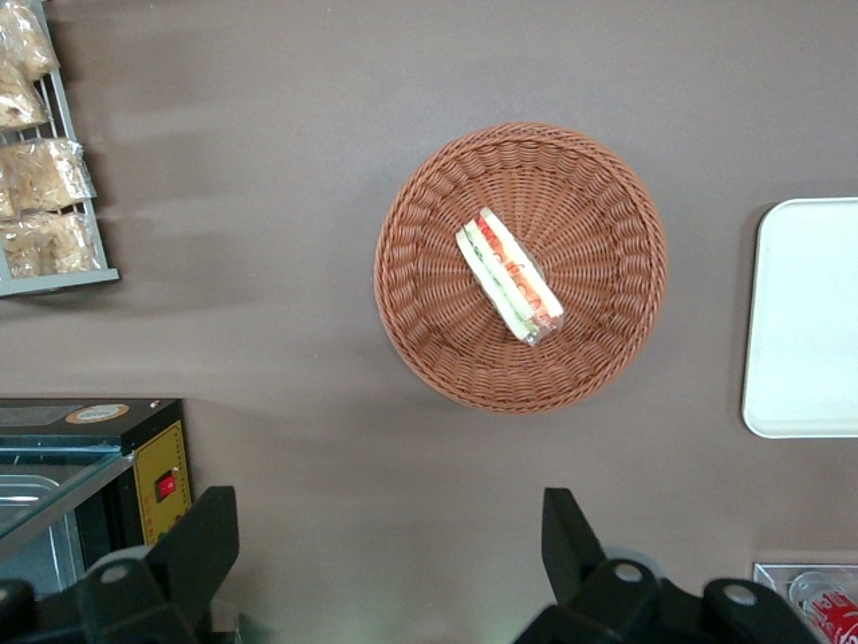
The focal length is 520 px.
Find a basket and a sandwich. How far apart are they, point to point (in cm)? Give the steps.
Basket: at (590, 176), depth ≈ 52.2 cm
Sandwich: at (511, 277), depth ≈ 48.7 cm
Difference across the image ≈ 13.5 cm
Depth difference = 52.2 − 48.7 = 3.5 cm
Distance = √(difference across the image² + depth difference²) = √(13.5² + 3.5²) = 13.9 cm
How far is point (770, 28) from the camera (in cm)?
51.6
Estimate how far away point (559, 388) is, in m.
0.555
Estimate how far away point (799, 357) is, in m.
0.577
